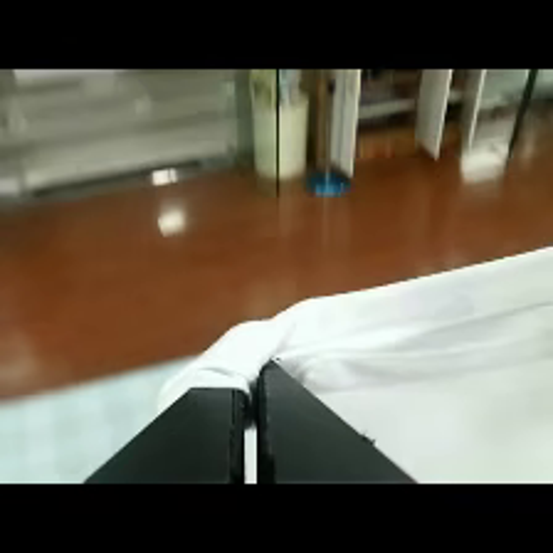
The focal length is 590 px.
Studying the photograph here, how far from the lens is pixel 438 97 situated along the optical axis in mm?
2185

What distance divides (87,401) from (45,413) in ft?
0.205

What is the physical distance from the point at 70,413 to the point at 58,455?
2.90 inches

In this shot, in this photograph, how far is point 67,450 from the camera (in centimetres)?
83.0

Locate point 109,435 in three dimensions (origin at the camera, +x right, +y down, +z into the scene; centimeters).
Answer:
(-21.1, 21.5, 84.8)

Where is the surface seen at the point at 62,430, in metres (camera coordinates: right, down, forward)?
(-0.282, 0.210, 0.858)

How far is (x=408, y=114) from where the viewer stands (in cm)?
231.8

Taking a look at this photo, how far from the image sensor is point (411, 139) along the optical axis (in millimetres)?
2356

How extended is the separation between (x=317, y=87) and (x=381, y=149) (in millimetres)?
410

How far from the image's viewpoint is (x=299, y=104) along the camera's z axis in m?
2.040

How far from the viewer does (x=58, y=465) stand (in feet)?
2.665

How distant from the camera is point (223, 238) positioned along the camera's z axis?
1864 millimetres

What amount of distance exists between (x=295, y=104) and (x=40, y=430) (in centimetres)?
150.4

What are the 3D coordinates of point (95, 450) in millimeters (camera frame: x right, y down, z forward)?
(-227, 231, 829)

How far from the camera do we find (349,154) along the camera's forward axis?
2.119 meters

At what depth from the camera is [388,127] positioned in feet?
7.578
